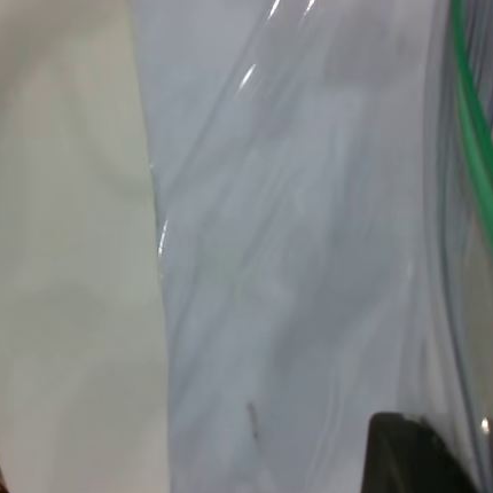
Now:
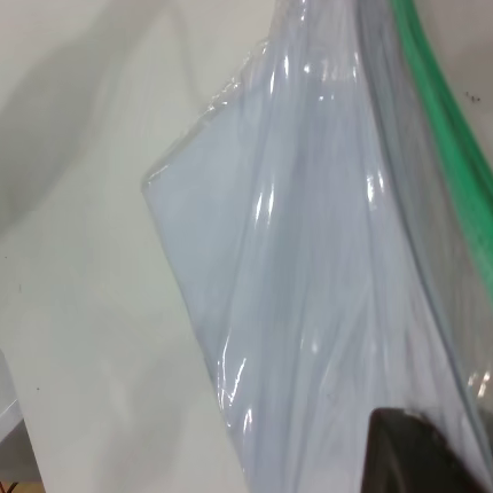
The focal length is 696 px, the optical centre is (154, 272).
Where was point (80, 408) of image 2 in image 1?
[36, 388]
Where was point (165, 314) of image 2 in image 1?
[124, 282]
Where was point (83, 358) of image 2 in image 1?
[35, 332]
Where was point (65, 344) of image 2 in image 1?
[16, 317]
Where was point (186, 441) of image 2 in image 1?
[153, 423]
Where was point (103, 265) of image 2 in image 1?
[53, 228]
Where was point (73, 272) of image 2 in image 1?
[20, 236]
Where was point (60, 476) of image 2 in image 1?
[17, 461]
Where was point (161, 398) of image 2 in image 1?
[123, 375]
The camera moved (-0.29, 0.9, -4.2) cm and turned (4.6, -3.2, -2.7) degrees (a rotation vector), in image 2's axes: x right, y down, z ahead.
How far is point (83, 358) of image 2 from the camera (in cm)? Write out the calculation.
Match in image 1: (35, 332)
Lens distortion: small
With the camera's turn undone = (35, 332) rotated by (-4.6, 3.2, 2.7) degrees = (70, 383)
Disparity in y = 383 − 358 = 25 px
Pixels from centre = 383 − 272 = 111 px
Depth = (focal length × move down − pixels from centre × move ahead) / disparity = (696 × 0.9 − 111 × (-4.2)) / 25 = (626.4 − (-466.2)) / 25 = 1092.6 / 25 = 43.7 cm
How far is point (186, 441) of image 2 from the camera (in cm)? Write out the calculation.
Match in image 1: (153, 423)
Lens distortion: small
With the camera's turn undone = (153, 423) rotated by (-4.6, 3.2, 2.7) degrees = (184, 484)
Disparity in y = 484 − 441 = 43 px
Pixels from centre = 484 − 272 = 212 px
Depth = (focal length × move down − pixels from centre × move ahead) / disparity = (696 × 0.9 − 212 × (-4.2)) / 43 = (626.4 − (-890.4)) / 43 = 1516.8 / 43 = 35.3 cm
